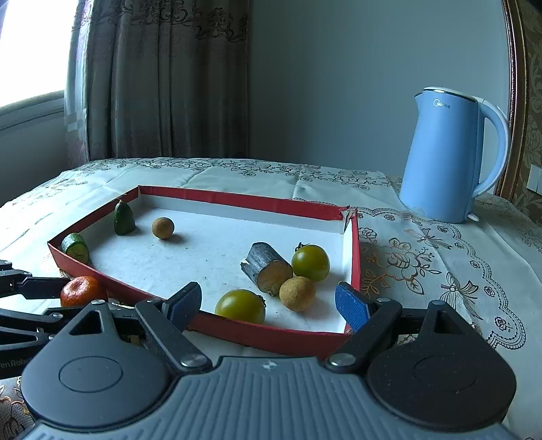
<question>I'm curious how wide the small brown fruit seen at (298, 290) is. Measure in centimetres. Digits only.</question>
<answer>2.8</answer>
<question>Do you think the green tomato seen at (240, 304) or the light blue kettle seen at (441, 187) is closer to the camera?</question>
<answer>green tomato</answer>
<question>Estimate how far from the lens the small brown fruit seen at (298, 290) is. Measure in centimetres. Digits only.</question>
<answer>19.0</answer>
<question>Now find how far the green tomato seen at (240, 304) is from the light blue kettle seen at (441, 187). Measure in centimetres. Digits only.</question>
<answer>38.8</answer>
